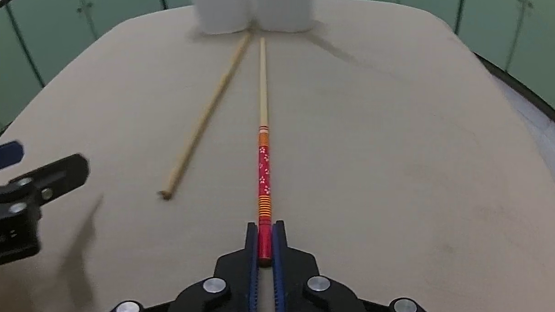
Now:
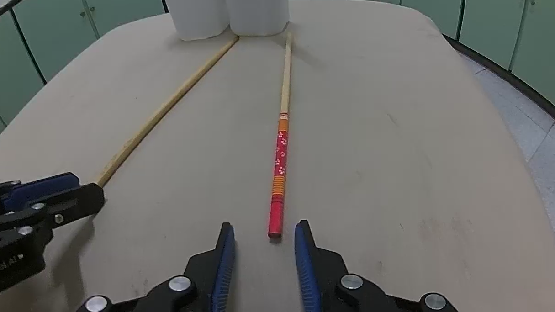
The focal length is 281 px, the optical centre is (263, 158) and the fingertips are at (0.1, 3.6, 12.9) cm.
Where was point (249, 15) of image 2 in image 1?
[278, 11]
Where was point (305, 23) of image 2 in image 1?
[332, 22]
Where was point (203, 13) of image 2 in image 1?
[229, 8]
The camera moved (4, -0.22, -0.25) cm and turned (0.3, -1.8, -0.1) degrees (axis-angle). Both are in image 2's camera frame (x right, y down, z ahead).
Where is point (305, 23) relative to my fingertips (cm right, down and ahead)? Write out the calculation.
In image 1: (332, 22)
Lens distortion: too large to triangulate
Depth ~ 30.4 cm
Right of the camera ~ 5.0 cm
Down from the camera ~ -16.0 cm
Offset = (right, down, depth) - fingertips = (5.0, -16.0, 30.4) - (0.1, 3.6, 12.9) = (4.9, -19.6, 17.5) cm
Is that point where the fingertips would close? no
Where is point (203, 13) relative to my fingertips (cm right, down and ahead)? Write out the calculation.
In image 1: (229, 8)
Lens distortion: too large to triangulate
Depth ~ 28.8 cm
Right of the camera ~ -6.9 cm
Down from the camera ~ -16.7 cm
Offset = (right, down, depth) - fingertips = (-6.9, -16.7, 28.8) - (0.1, 3.6, 12.9) = (-7.0, -20.3, 15.9) cm
Is that point where the fingertips would close? no
